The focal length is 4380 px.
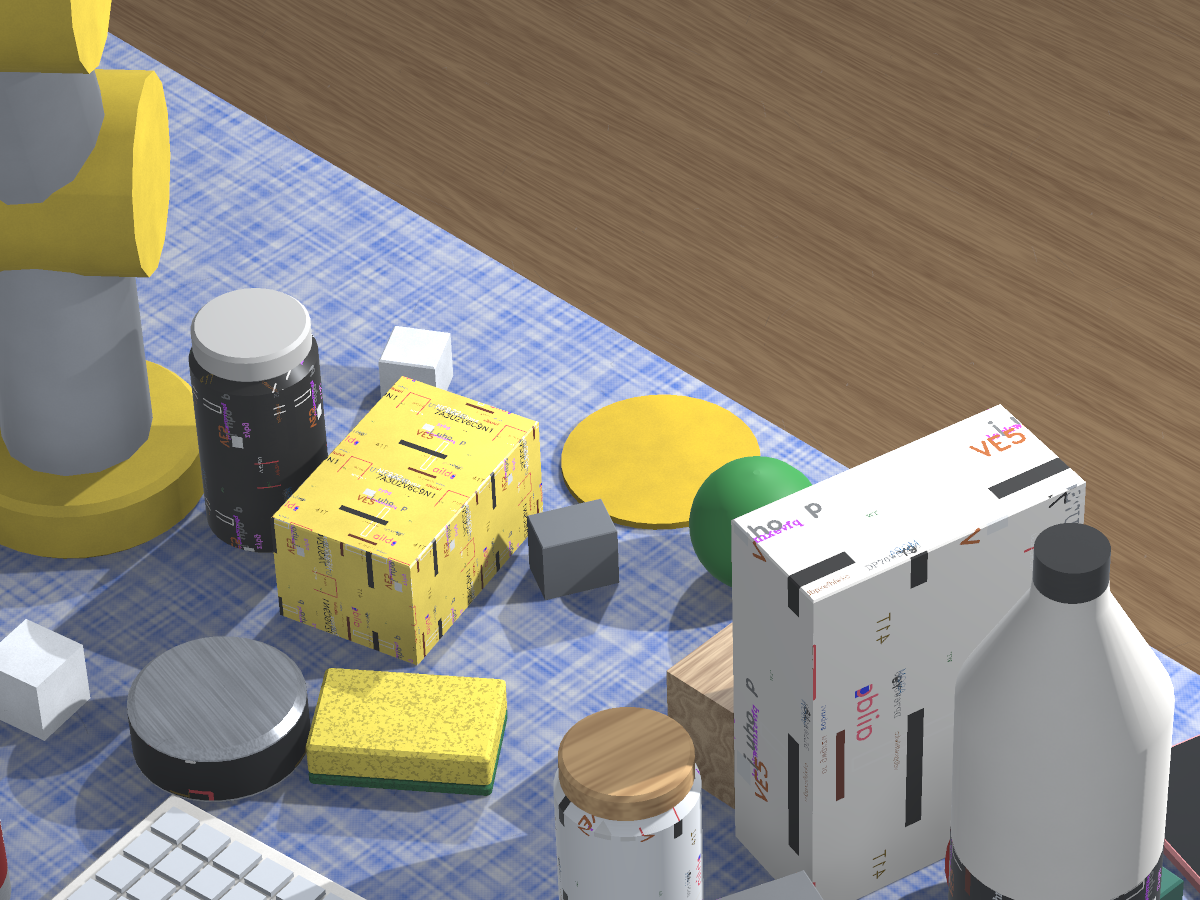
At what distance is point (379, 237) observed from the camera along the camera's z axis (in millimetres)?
2387

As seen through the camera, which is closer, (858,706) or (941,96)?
(858,706)

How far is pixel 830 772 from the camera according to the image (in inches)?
76.08

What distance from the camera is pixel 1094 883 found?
69.65 inches

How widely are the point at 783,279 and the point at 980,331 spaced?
0.533 feet

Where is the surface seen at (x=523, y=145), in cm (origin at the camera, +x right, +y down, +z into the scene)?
(-6.1, -24.4, 351.4)

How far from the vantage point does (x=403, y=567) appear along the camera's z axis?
2085 mm

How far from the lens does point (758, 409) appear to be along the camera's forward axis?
3253mm

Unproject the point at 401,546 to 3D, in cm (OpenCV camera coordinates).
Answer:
(-9.5, 4.6, 209.4)

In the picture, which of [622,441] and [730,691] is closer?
[730,691]

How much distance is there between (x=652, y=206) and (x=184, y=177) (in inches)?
41.33

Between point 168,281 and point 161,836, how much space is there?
436mm

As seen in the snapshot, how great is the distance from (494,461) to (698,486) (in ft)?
0.413

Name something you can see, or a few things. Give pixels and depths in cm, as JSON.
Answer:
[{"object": "box", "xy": [407, 519], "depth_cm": 210.9}, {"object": "cube", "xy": [416, 358], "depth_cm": 225.7}]

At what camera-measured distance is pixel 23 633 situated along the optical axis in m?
2.099

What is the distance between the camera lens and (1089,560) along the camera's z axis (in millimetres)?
1703

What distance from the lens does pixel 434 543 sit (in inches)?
82.62

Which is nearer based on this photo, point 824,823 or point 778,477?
point 824,823
